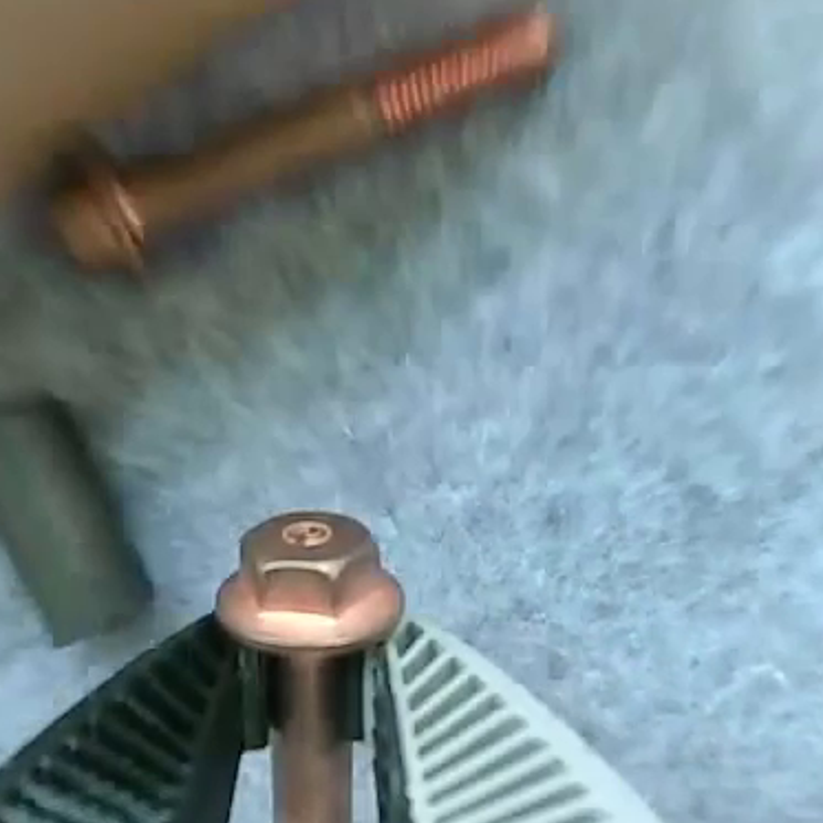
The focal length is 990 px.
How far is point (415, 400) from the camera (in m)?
0.15
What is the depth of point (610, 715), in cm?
15.1
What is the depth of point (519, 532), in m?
0.15
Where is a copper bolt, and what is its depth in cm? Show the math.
Pixel: (118, 212)
Opposite edges: (66, 242), (547, 16)
Size in pixels = √((547 - 66)² + (242 - 16)²) = 531 px
Real size ≈ 7.0 cm
Depth = focal length × real size / size in pixels = 990 × 7.0 / 531 = 13.1 cm
